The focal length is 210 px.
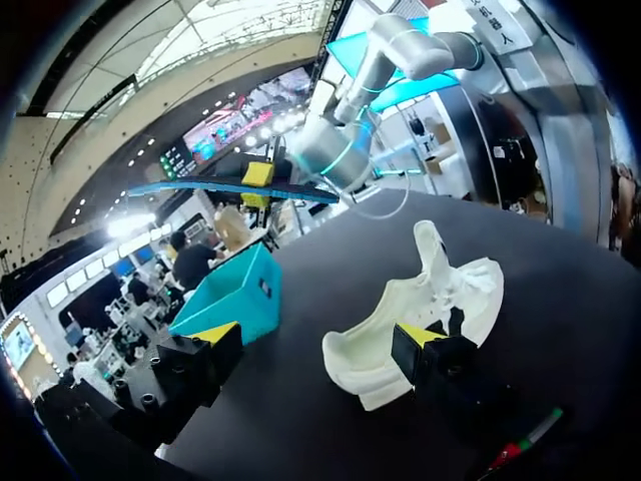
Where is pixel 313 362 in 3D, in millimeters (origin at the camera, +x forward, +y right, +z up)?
(341, -8, -209)

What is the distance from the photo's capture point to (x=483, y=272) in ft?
0.700

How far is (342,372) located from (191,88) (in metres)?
6.205

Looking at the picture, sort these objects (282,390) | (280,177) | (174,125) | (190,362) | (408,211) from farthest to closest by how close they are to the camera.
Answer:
(174,125) → (408,211) → (282,390) → (280,177) → (190,362)

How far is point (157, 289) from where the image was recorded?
4379 millimetres

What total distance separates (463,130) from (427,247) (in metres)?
1.928

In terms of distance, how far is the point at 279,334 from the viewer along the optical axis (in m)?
0.463

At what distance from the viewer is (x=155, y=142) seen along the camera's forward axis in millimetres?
4328

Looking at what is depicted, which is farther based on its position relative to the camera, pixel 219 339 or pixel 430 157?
pixel 430 157

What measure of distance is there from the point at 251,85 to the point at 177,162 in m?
3.254

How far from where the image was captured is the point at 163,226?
18.652 feet

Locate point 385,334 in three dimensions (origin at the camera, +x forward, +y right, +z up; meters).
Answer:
(0.247, 0.086, -0.114)

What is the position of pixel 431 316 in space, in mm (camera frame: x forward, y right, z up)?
(195, 121, -75)

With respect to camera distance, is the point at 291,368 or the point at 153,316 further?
the point at 153,316

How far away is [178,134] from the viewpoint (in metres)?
4.785

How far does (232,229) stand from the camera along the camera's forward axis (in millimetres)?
2048

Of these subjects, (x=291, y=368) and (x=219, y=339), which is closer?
(x=219, y=339)

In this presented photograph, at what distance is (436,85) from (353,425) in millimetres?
1820

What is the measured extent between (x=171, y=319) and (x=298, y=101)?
6.197 meters

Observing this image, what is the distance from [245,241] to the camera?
2151 mm

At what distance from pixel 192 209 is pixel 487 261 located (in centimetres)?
738.6

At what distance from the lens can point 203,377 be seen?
0.201 feet

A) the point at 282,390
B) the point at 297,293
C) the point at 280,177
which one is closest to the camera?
the point at 280,177
